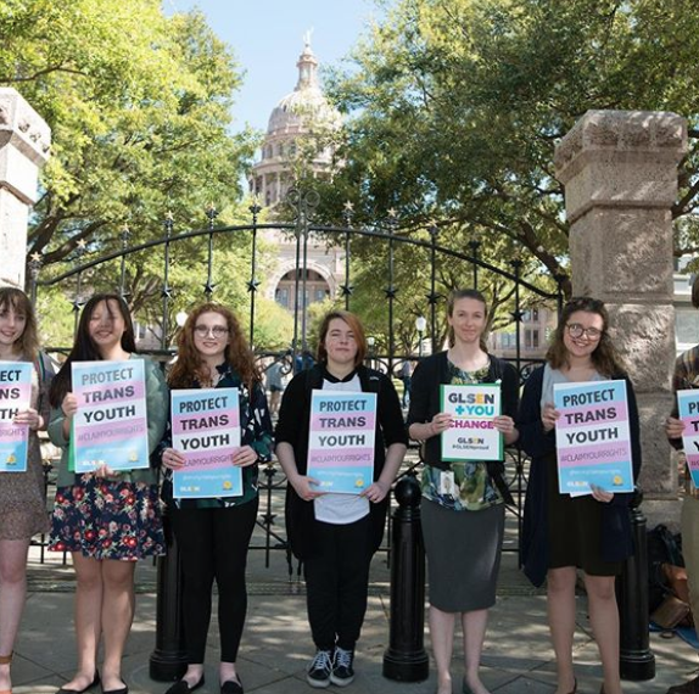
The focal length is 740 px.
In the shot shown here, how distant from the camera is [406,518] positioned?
402 centimetres

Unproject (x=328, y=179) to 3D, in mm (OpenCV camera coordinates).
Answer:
(-532, -4160, 18277)

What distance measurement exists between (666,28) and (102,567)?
10.4 meters

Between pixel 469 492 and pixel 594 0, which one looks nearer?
pixel 469 492

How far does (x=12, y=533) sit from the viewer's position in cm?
360

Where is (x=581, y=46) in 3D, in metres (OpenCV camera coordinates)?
(3.69, -4.78, 11.78)

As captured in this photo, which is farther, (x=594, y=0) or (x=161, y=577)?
(x=594, y=0)

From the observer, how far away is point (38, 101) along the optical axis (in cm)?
1363

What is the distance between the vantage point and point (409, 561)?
13.1 ft

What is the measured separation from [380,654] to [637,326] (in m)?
2.84

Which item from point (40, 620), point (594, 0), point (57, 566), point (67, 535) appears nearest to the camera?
point (67, 535)

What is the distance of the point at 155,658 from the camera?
390 cm

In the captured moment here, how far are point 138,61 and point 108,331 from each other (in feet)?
35.3

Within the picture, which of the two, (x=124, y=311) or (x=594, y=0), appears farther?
(x=594, y=0)

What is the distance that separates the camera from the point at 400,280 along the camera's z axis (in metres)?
21.3

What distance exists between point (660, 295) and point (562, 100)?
798 centimetres

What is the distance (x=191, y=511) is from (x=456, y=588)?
4.40 ft

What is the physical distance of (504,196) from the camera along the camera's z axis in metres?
15.8

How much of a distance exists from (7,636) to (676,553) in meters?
4.08

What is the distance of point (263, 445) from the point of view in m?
3.79

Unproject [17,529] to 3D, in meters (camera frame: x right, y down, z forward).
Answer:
(-1.64, 0.90, 3.61)

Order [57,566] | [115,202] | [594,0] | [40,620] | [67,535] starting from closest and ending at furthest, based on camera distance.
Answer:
[67,535] < [40,620] < [57,566] < [594,0] < [115,202]

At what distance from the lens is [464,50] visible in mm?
15325
